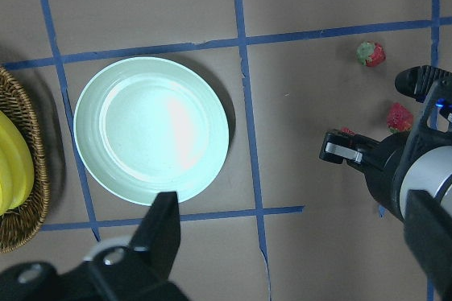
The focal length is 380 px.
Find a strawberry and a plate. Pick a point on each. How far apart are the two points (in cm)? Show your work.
Strawberry: at (369, 52), depth ≈ 44.4 cm
Plate: at (151, 131), depth ≈ 49.5 cm
Difference in the image plane ≈ 28.8 cm
Depth difference = 49.5 − 44.4 = 5.1 cm
Distance = √(difference in the image plane² + depth difference²) = √(28.8² + 5.1²) = 29.2 cm
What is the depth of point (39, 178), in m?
0.49
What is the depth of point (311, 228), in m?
0.53
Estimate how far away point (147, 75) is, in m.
0.47
